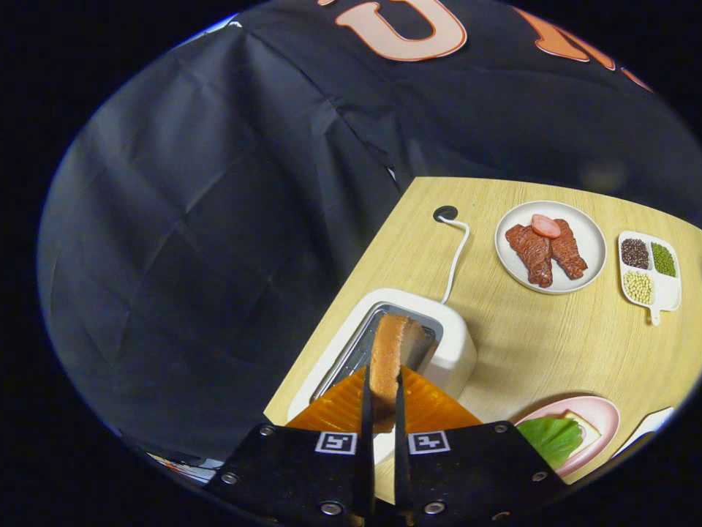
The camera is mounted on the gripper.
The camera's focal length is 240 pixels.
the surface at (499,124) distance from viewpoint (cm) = 43
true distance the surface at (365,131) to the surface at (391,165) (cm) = 19
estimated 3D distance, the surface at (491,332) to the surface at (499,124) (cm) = 58
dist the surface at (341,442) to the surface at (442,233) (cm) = 47
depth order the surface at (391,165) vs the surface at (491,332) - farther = surface at (391,165)
